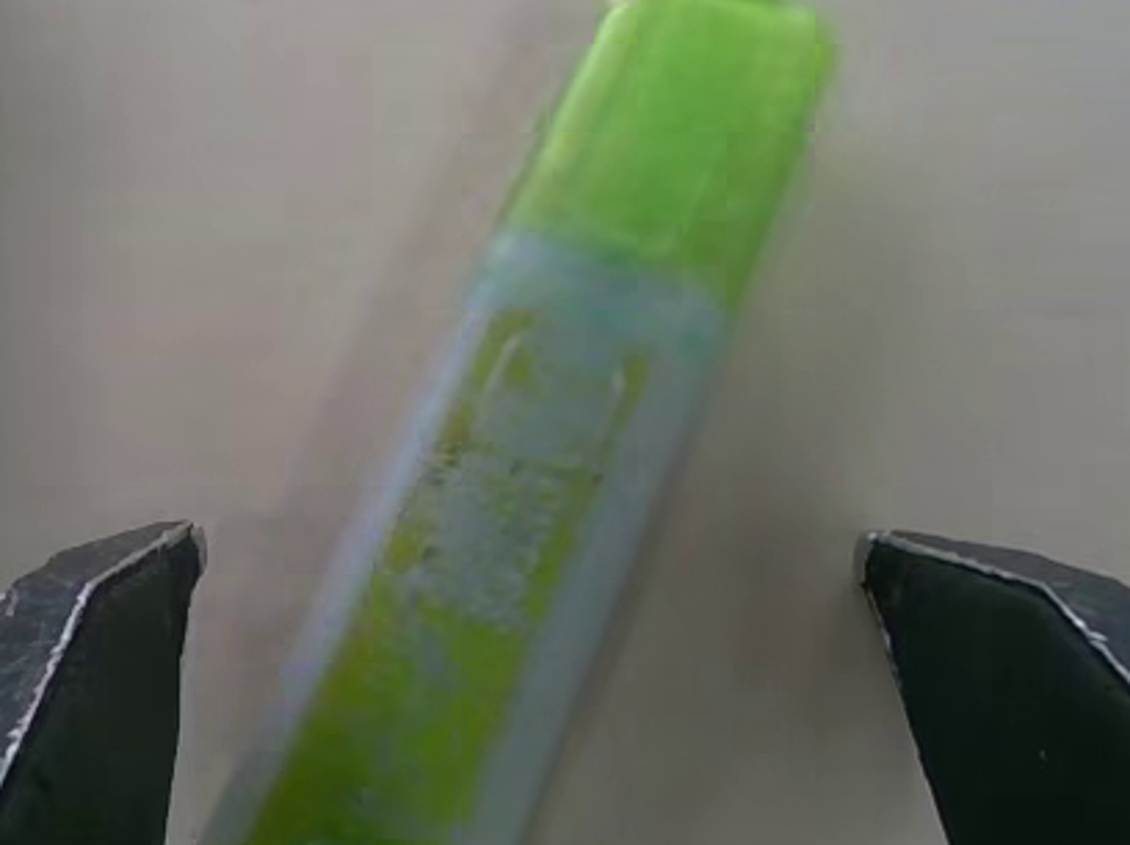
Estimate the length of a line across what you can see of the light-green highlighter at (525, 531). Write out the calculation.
Physical size ~ 2.4 cm
Endpoints: (394, 470), (627, 579)
Size in the image = sqrt((627 - 394)**2 + (579 - 470)**2) = 257 px
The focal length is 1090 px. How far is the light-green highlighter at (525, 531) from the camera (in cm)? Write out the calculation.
Distance = focal length * physical size / size in the image = 1090 * 2.4 / 257 = 10.2 cm
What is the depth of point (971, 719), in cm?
8.3
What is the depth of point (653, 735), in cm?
10.3
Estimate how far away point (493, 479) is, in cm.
10.2
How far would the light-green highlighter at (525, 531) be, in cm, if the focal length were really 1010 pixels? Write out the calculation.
Distance = focal length * physical size / size in the image = 1010 * 2.4 / 257 = 9.4 cm
